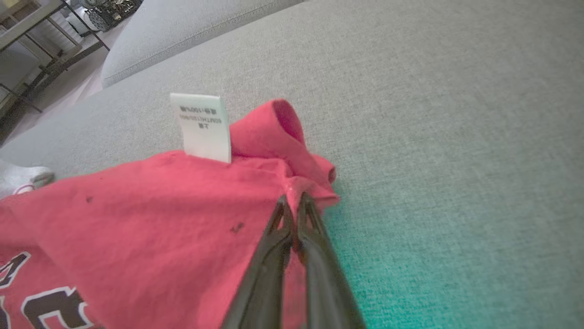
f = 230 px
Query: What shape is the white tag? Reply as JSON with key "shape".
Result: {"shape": "rectangular"}
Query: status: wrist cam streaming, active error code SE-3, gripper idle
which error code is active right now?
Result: SE-3
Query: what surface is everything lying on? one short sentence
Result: It's all on a grey fabric surface, like a couch or cushion.
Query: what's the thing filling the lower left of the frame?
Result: a red jersey-like garment
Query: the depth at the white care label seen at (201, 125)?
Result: approximately 10.7 centimetres
